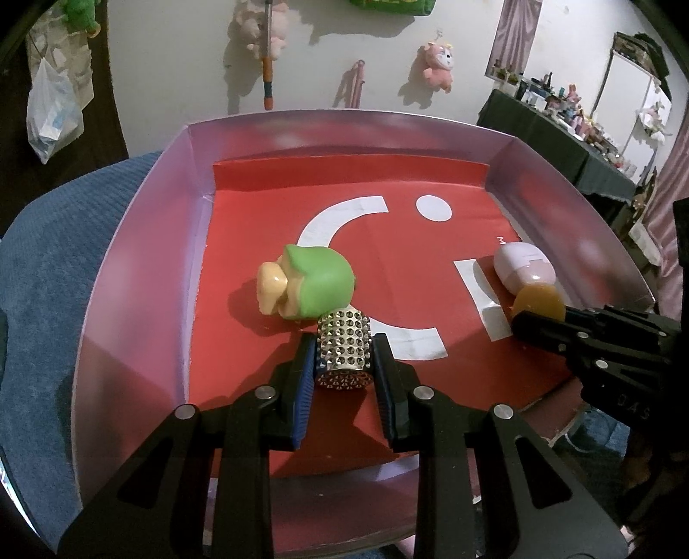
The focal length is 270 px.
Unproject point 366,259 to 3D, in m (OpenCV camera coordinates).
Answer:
(0.016, -0.010, 0.170)

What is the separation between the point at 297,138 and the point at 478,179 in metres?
0.18

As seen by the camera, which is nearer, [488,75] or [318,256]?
[318,256]

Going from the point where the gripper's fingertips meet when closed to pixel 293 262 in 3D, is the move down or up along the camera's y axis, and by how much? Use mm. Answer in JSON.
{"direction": "up", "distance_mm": 40}

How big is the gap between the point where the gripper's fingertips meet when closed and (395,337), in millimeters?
30

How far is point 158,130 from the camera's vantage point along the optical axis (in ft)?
2.74

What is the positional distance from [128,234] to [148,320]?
37mm

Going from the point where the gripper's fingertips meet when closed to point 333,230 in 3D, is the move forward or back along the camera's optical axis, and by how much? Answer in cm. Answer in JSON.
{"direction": "forward", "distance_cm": 5.2}

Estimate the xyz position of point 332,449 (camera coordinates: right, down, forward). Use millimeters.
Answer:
(-4, 76, 98)

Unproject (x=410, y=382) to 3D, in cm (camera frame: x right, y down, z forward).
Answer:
(2.4, 3.8, 8.6)

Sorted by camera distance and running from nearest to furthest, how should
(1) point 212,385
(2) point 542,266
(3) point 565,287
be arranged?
(1) point 212,385 → (2) point 542,266 → (3) point 565,287

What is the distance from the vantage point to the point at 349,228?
18.6 centimetres

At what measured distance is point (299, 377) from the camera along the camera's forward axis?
0.09 meters

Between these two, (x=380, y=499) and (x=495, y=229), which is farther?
(x=495, y=229)

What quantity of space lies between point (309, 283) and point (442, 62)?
1.23 metres

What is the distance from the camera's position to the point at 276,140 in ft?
0.58

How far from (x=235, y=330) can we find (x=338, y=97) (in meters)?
1.17

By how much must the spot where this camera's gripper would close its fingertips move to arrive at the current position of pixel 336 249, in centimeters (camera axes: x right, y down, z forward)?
(-0.3, -5.1, 4.2)

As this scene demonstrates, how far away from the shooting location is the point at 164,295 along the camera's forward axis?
0.359 ft

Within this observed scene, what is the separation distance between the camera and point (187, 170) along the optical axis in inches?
5.91

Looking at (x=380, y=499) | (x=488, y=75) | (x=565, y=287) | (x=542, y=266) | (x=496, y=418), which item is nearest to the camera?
(x=496, y=418)

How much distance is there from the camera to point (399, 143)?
0.661ft

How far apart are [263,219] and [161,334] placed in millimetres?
109

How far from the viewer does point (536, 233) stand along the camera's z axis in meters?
0.21

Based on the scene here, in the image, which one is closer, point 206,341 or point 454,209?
point 206,341

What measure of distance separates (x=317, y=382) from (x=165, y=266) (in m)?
0.10

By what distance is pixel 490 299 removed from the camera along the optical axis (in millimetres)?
161
